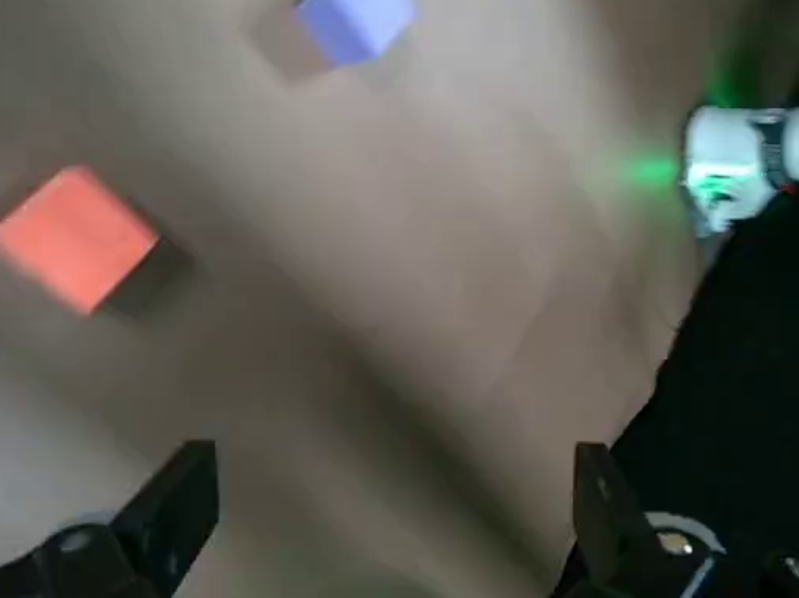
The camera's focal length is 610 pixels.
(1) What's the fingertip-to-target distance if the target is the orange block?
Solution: The distance separating the orange block from the fingertips is 0.290 m.
